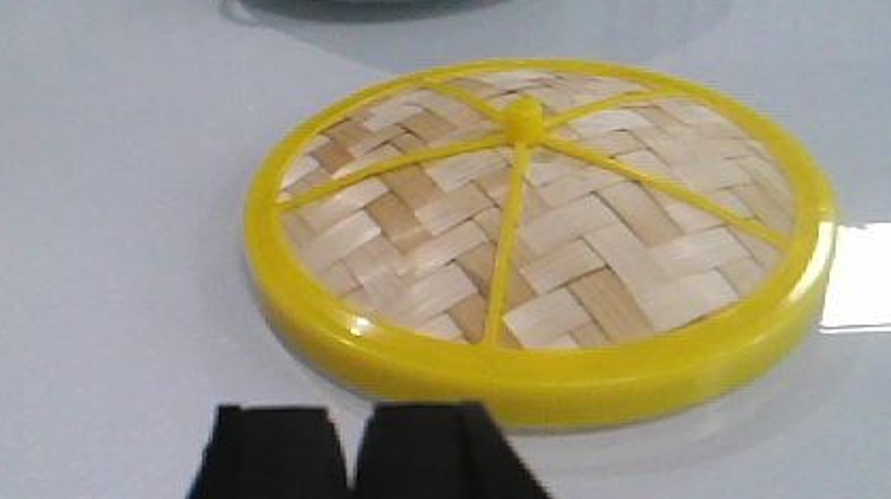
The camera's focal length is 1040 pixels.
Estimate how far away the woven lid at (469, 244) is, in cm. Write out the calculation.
Actual span ≈ 20.4 cm
Endpoints: (247, 244), (832, 244)
Apparent span = 832 − 247 = 585 px
Depth = focal length × actual span ÷ apparent span = 1040 × 20.4 ÷ 585 = 36.3 cm
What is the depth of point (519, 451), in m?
0.32
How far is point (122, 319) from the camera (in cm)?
38.9
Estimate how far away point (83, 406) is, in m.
0.35
